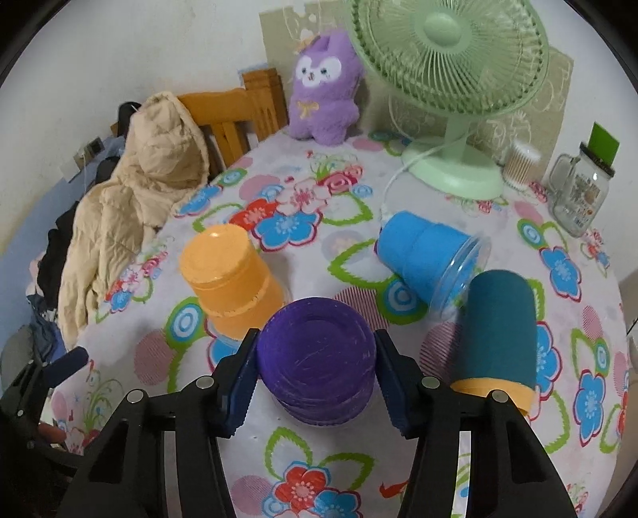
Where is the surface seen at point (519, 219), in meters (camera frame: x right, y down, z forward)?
(0.281, -0.073, 0.248)

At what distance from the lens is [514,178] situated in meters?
0.287

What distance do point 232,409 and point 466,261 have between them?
0.520 ft

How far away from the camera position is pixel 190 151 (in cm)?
54.2

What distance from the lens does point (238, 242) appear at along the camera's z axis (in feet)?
0.500

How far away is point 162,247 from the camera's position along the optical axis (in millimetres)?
279

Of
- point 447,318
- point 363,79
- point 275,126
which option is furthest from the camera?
point 275,126

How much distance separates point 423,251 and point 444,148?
241 millimetres

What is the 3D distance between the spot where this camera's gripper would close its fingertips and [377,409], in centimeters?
7.9

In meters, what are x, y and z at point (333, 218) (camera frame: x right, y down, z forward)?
(0.019, -0.061, 0.273)

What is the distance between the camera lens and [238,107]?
1.497ft

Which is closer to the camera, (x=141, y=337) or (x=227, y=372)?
(x=227, y=372)

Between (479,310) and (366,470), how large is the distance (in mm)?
138

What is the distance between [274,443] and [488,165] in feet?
1.462

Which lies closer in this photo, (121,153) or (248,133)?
(248,133)

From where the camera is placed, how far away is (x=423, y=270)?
6.37 inches

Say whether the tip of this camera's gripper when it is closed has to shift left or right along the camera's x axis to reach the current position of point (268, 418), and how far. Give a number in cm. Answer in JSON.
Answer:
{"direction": "left", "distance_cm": 3.7}

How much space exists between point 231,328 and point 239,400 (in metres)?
0.108

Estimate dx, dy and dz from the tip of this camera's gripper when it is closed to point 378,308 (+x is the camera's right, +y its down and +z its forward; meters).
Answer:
(0.051, -0.006, 0.072)

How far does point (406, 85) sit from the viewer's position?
0.195m

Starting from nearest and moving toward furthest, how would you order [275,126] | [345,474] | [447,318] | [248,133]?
1. [345,474]
2. [447,318]
3. [275,126]
4. [248,133]

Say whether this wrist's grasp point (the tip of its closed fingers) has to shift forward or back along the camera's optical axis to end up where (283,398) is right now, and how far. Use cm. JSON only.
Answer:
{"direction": "back", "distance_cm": 3.8}

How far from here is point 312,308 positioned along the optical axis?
109 millimetres

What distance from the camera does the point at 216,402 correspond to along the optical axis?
0.068 metres

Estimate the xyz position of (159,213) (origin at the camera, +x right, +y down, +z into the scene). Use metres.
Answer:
(-0.365, -0.137, 0.474)

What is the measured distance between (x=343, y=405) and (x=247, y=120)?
63.9cm
